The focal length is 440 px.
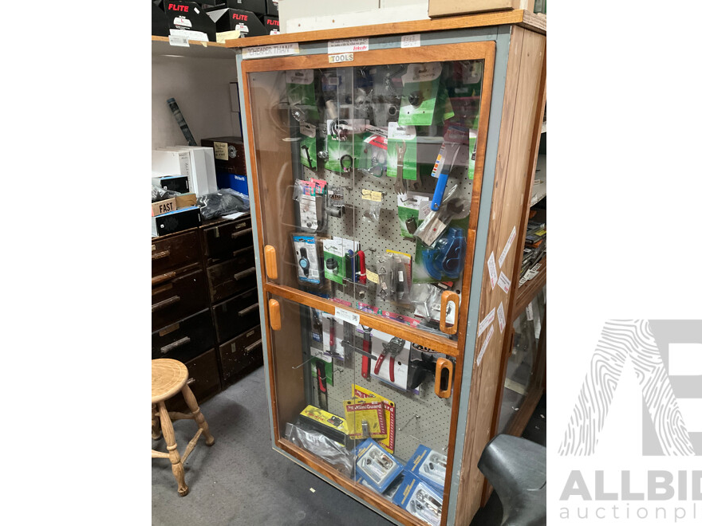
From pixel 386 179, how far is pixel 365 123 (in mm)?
208

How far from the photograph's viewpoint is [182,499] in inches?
76.5

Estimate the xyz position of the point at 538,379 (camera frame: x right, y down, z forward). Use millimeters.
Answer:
(1062, 661, 2514)

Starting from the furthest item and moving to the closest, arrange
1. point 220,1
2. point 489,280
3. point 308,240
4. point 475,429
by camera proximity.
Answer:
point 220,1
point 308,240
point 475,429
point 489,280

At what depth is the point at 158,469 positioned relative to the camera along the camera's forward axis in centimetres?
210

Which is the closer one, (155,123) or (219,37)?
(219,37)

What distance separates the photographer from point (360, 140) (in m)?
1.57

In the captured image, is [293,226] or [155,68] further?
[155,68]

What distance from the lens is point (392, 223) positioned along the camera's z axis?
1623 mm

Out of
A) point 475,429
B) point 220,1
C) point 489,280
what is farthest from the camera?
point 220,1

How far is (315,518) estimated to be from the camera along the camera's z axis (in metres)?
1.87

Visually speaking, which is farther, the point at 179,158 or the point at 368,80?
the point at 179,158

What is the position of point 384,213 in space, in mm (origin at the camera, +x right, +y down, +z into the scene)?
(122, -184, 1634)

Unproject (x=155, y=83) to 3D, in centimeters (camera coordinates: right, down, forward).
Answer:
(-110, -101, 249)

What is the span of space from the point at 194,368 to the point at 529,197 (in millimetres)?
1921

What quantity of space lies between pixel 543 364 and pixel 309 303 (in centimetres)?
152

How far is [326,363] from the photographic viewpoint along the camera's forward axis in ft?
6.87

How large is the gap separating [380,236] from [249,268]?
114 centimetres

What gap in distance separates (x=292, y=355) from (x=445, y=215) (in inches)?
40.4

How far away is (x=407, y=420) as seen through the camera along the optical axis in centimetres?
191

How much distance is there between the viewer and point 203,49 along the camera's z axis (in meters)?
2.25

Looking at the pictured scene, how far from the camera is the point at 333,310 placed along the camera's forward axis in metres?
1.65

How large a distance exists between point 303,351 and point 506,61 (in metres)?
1.51
